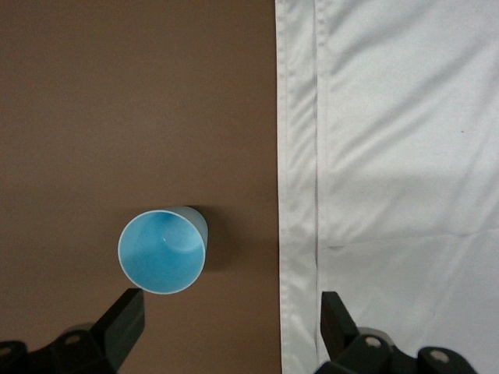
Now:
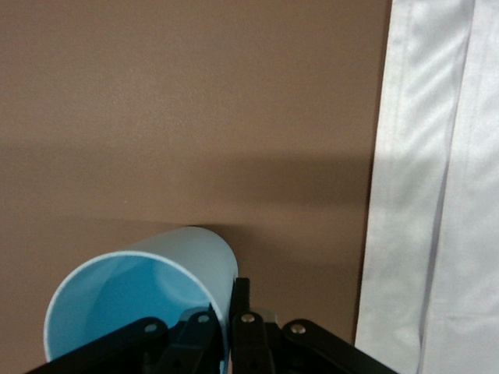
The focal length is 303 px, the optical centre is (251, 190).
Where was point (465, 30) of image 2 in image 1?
[316, 91]
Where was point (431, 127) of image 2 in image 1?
[305, 141]
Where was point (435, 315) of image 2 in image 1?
[321, 247]
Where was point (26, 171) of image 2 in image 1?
[85, 180]
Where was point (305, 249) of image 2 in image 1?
[244, 214]
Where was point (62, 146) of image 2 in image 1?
[105, 165]
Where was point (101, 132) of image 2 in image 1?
[127, 156]
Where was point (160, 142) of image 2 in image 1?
[160, 159]
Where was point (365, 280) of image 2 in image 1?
[280, 229]
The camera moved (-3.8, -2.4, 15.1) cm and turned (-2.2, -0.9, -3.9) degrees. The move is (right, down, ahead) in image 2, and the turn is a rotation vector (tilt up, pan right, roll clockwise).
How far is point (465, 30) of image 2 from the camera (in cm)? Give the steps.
Same point in image 1: (316, 91)
Lens distortion: small
With the camera's turn undone = (316, 91) rotated by (2.2, 0.9, 3.9) degrees = (329, 82)
Disparity in x = 329 − 465 = -136 px
Pixels from centre = 329 − 251 = 78 px
Depth = (focal length × move right − pixels from centre × move ahead) / disparity = (303 × (-3.8) − 78 × 15.1) / (-136) = (-1151.4 − 1177.8) / (-136) = -2329.2 / (-136) = 17.1 cm
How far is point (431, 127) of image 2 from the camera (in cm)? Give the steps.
Same point in image 1: (305, 141)
Lens distortion: small
With the camera's turn undone = (305, 141) rotated by (2.2, 0.9, 3.9) degrees = (314, 133)
Disparity in x = 314 − 431 = -117 px
Pixels from centre = 314 − 251 = 63 px
Depth = (focal length × move right − pixels from centre × move ahead) / disparity = (303 × (-3.8) − 63 × 15.1) / (-117) = (-1151.4 − 951.3) / (-117) = -2102.7 / (-117) = 18.0 cm
